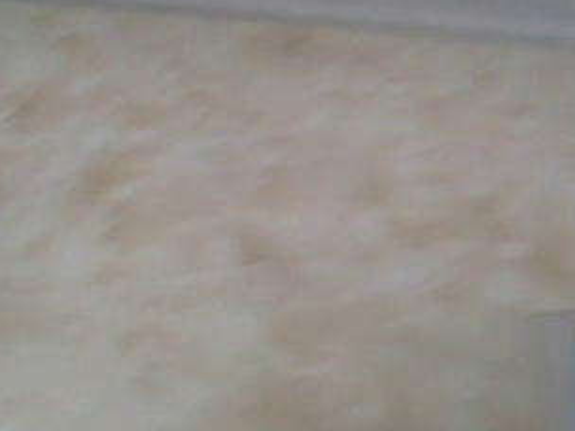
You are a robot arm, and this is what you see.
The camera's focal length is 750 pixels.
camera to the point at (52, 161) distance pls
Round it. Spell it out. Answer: fifty-one centimetres
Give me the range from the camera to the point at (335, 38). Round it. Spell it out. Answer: fifty-nine centimetres
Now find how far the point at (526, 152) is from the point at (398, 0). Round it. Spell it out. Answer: twenty centimetres
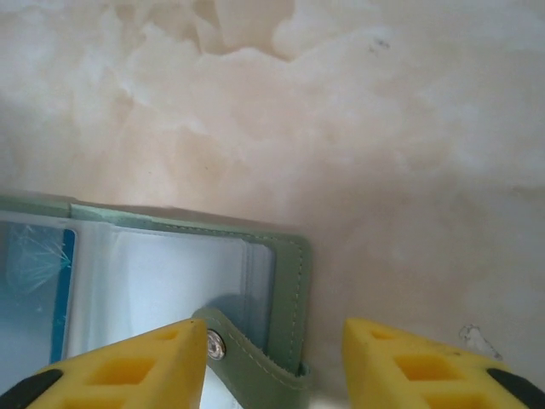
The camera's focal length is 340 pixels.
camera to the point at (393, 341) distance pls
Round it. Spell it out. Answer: seven centimetres
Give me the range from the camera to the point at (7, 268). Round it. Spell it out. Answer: fourteen centimetres
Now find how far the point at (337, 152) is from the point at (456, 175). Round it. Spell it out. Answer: four centimetres
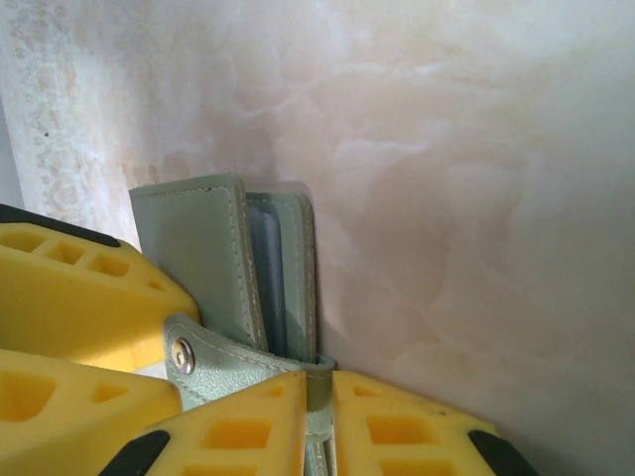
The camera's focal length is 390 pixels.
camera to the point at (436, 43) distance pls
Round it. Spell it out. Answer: six centimetres
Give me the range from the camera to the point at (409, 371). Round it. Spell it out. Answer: eight centimetres
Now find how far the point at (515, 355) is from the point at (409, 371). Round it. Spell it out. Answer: two centimetres
